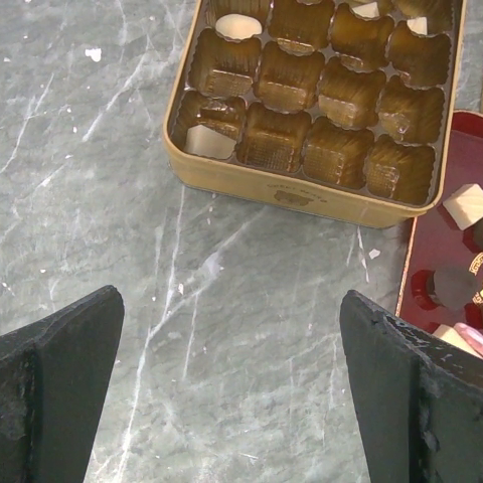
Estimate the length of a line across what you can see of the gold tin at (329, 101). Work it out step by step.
Actual size ≈ 18.4 cm
Opposite edges: (174, 81), (452, 118)
Size in pixels = √((452 − 174)² + (118 − 81)²) = 280 px
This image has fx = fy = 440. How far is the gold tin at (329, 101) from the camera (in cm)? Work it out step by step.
Distance from the camera = focal length × actual size ÷ size in pixels = 440 × 18.4 ÷ 280 = 28.9 cm
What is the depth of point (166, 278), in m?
0.308
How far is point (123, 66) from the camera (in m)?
0.329
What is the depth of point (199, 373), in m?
0.300
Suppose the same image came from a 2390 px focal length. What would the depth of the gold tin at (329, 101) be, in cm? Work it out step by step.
Distance from the camera = focal length × actual size ÷ size in pixels = 2390 × 18.4 ÷ 280 = 157.1 cm
